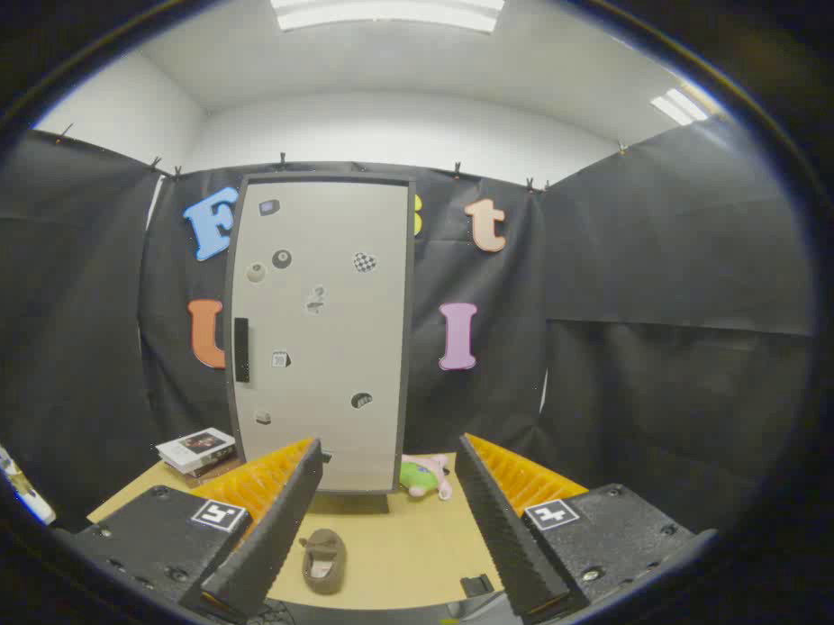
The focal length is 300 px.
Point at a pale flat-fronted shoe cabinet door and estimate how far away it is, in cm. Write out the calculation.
Location: (319, 333)
Edge pixels: (231, 331), (404, 338)
Apparent size = √((404 − 231)² + (338 − 331)²) = 173 px
Physical size ≈ 33.5 cm
Depth = focal length × physical size ÷ apparent size = 300 × 33.5 ÷ 173 = 58.1 cm
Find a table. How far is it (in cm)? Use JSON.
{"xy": [409, 549], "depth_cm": 49.9}
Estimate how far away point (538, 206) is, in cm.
113.5
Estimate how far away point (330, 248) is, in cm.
53.7
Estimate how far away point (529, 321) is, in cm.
118.3
